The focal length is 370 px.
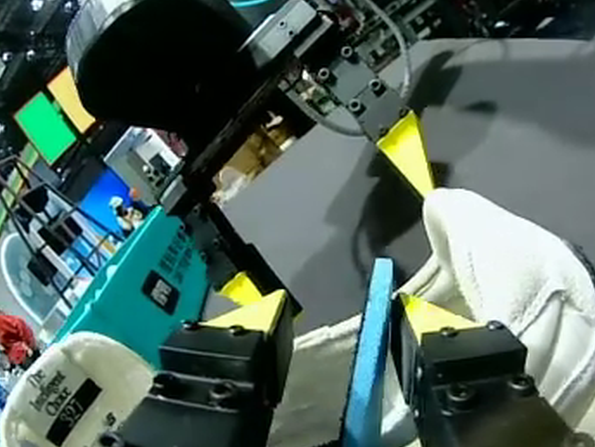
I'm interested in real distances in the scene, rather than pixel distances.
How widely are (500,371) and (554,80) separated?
33.8 centimetres

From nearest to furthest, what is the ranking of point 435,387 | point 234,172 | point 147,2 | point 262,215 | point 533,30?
1. point 435,387
2. point 147,2
3. point 262,215
4. point 533,30
5. point 234,172

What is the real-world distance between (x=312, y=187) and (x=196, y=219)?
1.315 ft

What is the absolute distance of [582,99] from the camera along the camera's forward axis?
9.01 inches

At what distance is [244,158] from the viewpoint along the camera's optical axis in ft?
10.721

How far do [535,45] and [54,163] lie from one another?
7.554 metres

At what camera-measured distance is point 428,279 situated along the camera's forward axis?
12.9cm

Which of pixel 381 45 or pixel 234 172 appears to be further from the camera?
pixel 234 172

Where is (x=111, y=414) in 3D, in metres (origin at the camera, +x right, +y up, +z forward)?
(-0.081, -0.083, 0.126)

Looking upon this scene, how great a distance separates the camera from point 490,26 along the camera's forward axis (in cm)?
201.1

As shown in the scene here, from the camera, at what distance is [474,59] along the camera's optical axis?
0.459m

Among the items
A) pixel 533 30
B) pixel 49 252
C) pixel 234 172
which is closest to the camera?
pixel 533 30

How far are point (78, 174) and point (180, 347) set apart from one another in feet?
24.167

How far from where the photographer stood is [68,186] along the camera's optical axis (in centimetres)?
596.0

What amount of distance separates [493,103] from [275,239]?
0.347 metres

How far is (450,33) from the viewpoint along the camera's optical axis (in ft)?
6.625

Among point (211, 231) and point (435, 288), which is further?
point (211, 231)

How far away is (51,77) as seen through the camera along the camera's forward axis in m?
5.398

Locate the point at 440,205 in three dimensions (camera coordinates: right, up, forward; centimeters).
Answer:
(4.1, 0.5, 10.1)

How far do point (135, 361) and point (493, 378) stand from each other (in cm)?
12.5

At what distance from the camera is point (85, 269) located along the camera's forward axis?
2.524m

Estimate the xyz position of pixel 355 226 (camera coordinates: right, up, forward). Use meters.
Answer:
(0.062, -0.003, 0.391)

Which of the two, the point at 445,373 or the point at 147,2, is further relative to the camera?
the point at 147,2
